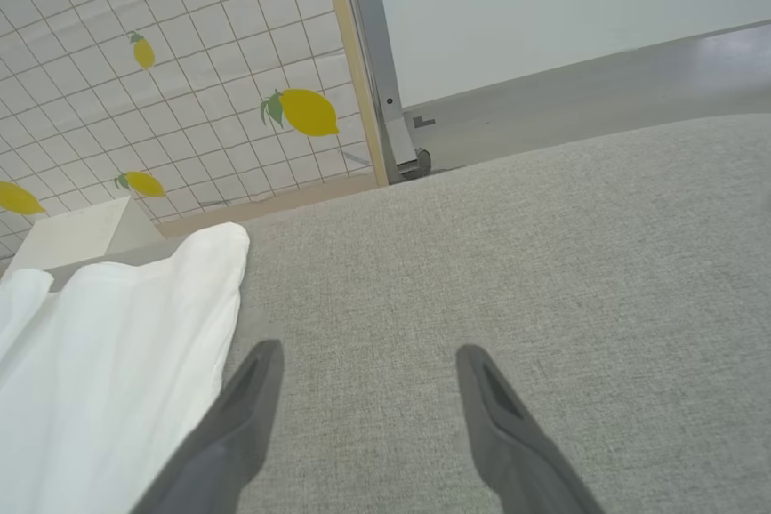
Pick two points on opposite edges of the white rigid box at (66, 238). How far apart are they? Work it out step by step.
Real size ≈ 23.7 cm
Endpoints: (17, 251), (147, 218)
Size in the image = √((147 − 17)² + (251 − 218)²) = 134 px
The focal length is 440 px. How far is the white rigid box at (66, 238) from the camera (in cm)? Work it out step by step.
Depth = focal length × real size ÷ size in the image = 440 × 23.7 ÷ 134 = 77.8 cm
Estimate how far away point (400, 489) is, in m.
0.159
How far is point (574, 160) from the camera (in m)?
0.264
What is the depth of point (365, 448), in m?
0.171
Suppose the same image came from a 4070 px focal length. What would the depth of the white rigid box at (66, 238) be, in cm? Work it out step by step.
Depth = focal length × real size ÷ size in the image = 4070 × 23.7 ÷ 134 = 719.8 cm
